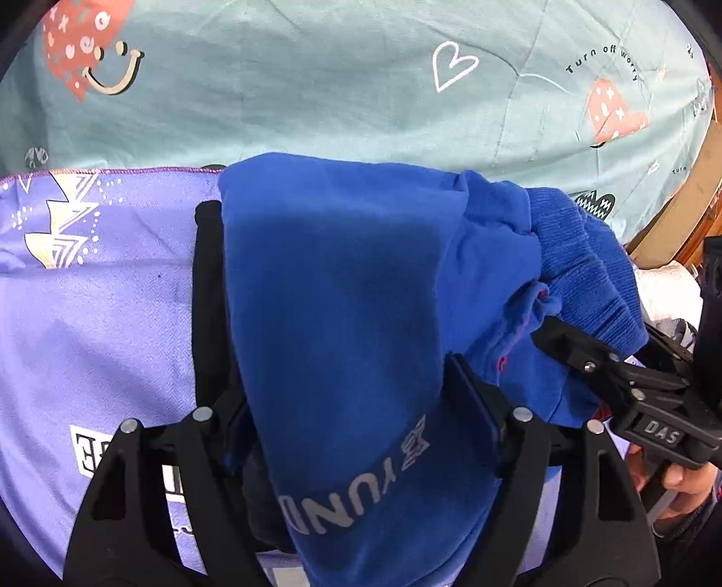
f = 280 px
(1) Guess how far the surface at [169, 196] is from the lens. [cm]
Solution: 18.8 centimetres
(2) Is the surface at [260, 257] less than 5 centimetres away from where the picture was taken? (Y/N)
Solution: N
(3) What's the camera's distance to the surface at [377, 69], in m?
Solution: 0.168 metres
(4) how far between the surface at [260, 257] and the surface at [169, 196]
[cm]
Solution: 18.0 centimetres
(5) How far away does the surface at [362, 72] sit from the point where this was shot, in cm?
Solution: 16.9 centimetres
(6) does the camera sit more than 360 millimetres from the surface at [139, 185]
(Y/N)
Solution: N
